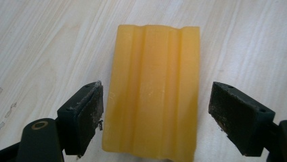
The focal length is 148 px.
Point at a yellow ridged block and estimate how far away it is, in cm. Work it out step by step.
Location: (153, 91)
Opposite edges: (109, 89), (197, 95)
Size in pixels = √((197 − 109)² + (95 − 89)²) = 88 px
Actual size ≈ 6.9 cm
Distance = focal length × actual size / size in pixels = 148 × 6.9 / 88 = 11.6 cm
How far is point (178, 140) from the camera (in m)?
0.105
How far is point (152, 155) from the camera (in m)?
0.105
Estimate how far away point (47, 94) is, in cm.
15.7
